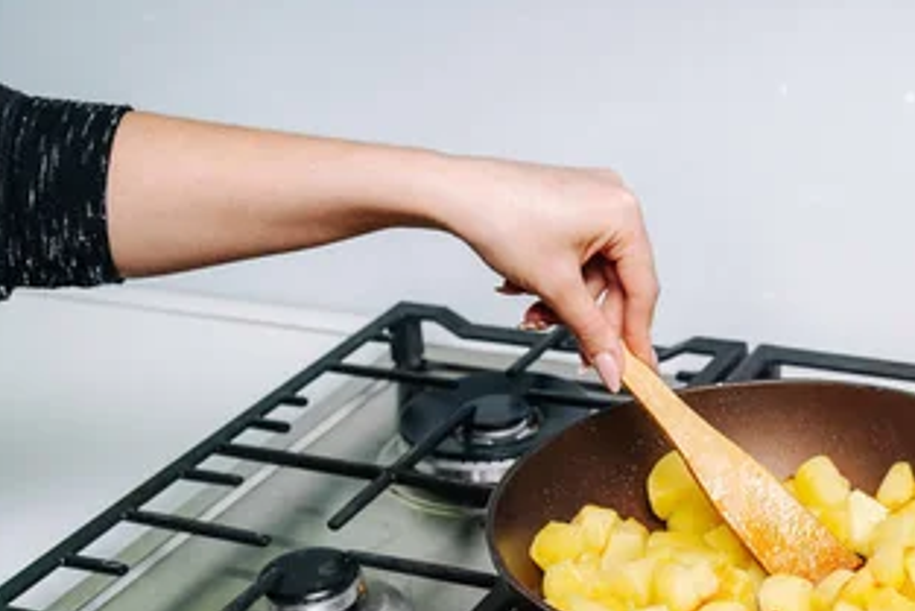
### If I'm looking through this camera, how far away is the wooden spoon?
1.21 metres

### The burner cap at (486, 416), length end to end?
0.11 metres

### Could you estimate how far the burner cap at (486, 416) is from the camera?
1.43 metres

